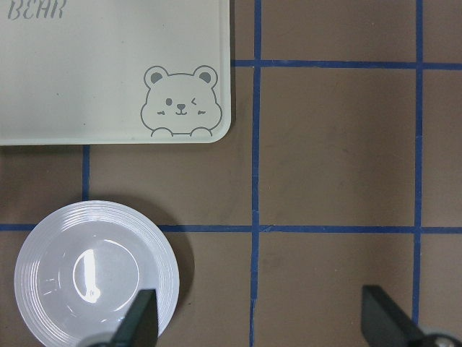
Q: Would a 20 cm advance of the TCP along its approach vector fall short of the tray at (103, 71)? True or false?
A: True.
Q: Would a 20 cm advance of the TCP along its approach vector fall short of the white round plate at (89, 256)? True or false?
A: True.
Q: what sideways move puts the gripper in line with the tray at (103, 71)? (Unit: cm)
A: left 19.8
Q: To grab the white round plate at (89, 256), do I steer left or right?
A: left
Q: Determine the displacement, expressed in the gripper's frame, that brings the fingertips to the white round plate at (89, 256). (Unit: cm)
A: left 21.8; down 9.7; forward 31.0
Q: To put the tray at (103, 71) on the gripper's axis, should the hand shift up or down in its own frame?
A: up
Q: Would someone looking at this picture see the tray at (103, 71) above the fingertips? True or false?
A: True.
